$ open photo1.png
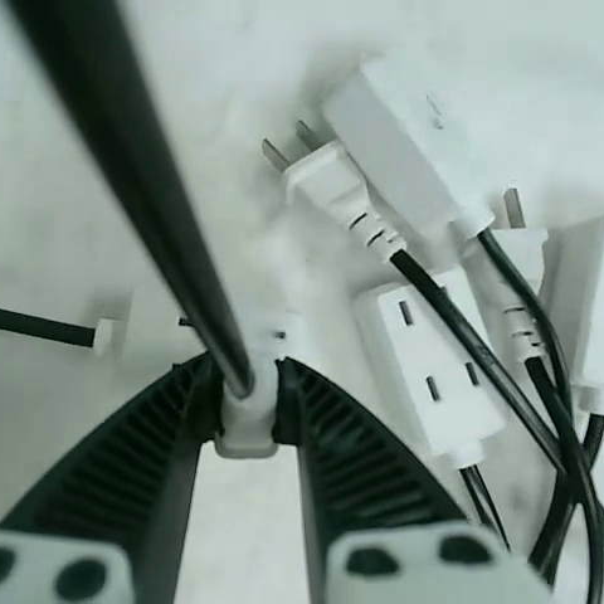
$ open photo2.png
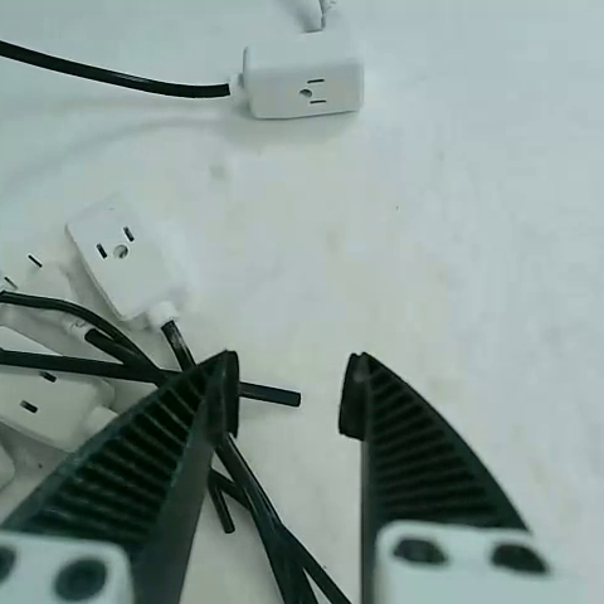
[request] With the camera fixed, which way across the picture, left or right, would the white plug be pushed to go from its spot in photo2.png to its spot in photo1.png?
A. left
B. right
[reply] B.
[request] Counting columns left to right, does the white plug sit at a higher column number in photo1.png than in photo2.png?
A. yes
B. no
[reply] A.
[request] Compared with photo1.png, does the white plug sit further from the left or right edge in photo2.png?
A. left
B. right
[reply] B.
